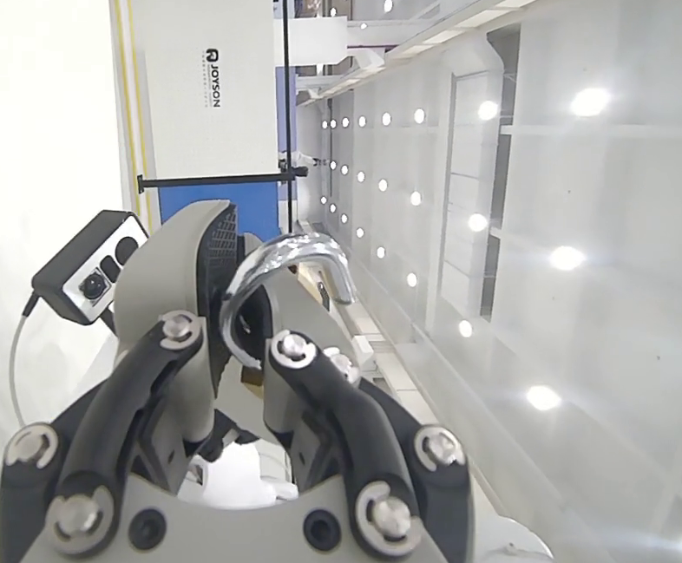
which of the surface at (x=375, y=260) and the surface at (x=343, y=457) does the camera see from farther away
Answer in JSON. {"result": "surface at (x=375, y=260)"}
Which object has the greater depth, the surface at (x=377, y=87) or the surface at (x=148, y=500)? Answer in JSON. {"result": "surface at (x=377, y=87)"}
From the camera, how far is the surface at (x=429, y=319) in feet? Answer in JSON. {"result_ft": 22.1}
How far into the scene is the surface at (x=415, y=250), counting from the camera in feet? Answer in JSON. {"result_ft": 22.8}
How far do you reckon the surface at (x=148, y=500) is from the surface at (x=377, y=87) in feet? Answer in JSON. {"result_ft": 25.7}
For this image, is the surface at (x=680, y=377) less than 10 ft away from the camera? Answer in JSON. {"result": false}
Estimate the true distance between the surface at (x=429, y=319) and the surface at (x=343, y=457). Answer in feet. Answer in JSON. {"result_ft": 22.3}
